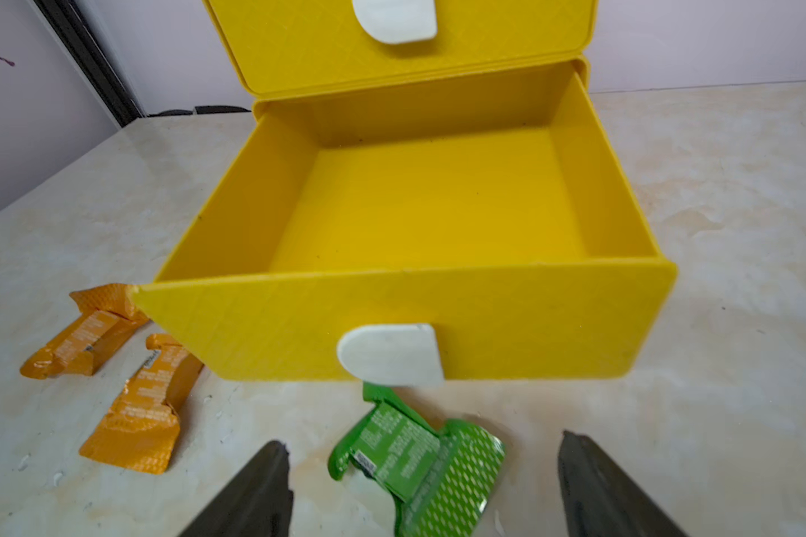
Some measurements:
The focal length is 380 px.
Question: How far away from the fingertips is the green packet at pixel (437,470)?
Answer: Approx. 0.12 m

